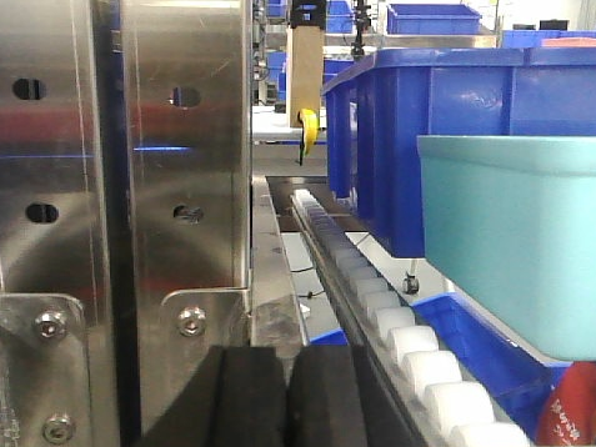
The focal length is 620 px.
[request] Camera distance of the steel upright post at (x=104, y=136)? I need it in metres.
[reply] Somewhere near 0.241 m.
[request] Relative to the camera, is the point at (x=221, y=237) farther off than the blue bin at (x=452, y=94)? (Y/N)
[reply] N
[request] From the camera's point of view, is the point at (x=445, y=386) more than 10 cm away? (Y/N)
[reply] Y
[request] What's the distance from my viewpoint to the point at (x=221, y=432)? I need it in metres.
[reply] The depth is 0.090 m.
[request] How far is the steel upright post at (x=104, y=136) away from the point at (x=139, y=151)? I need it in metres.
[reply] Looks like 0.015 m.
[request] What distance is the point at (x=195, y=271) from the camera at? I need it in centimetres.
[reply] Looks like 26.4 cm.
